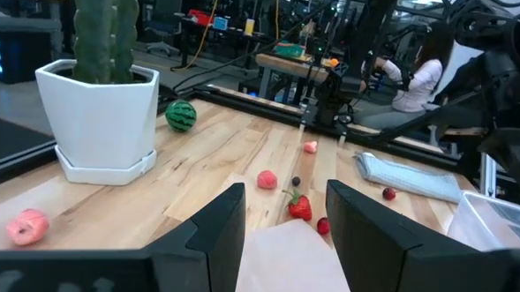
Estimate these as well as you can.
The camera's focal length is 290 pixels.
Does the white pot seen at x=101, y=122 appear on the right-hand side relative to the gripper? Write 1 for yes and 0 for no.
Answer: 0
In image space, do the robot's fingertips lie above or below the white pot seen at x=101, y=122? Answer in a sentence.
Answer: The robot's fingertips appear below the white pot seen at x=101, y=122 in the 2D image.
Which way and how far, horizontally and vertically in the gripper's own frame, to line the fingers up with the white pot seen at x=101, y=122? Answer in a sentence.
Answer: Go 197 millimetres to the left and 36 millimetres down.
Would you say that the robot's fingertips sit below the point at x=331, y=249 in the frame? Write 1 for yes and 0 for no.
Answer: 0.
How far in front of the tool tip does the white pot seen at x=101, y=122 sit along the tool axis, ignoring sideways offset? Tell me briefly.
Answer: 230 millimetres ahead.
